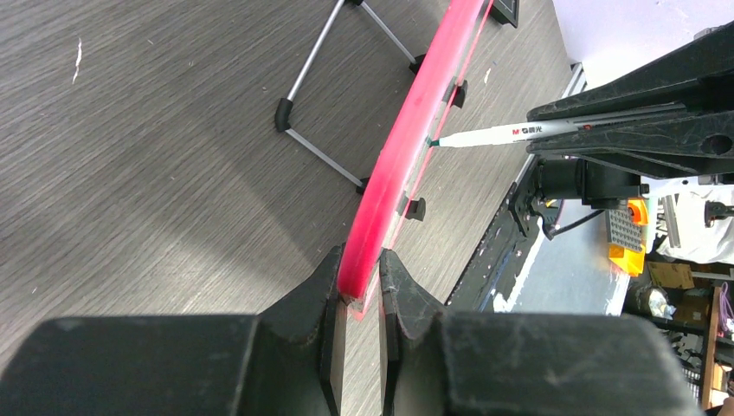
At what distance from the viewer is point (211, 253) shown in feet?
0.845

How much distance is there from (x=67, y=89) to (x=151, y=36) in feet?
0.193

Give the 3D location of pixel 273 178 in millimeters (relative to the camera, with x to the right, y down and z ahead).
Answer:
(-72, -25, 289)

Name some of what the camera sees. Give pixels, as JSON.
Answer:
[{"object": "wire stand", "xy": [325, 156]}]

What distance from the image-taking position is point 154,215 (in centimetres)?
23.3

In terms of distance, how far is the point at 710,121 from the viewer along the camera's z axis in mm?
148

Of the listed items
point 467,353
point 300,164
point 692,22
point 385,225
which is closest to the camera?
point 467,353

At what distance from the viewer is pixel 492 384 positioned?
30 millimetres

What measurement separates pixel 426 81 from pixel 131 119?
0.193 metres

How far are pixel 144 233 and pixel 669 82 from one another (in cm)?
28.5

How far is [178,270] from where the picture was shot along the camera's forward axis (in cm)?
24.3

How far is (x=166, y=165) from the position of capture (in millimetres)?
238

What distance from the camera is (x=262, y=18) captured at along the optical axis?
281mm

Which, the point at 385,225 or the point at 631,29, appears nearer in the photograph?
the point at 385,225

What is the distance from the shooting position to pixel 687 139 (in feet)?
0.508

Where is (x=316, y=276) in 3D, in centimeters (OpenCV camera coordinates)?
(-1.5, 1.9, 10.9)

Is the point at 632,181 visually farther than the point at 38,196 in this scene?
Yes

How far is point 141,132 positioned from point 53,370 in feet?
0.772
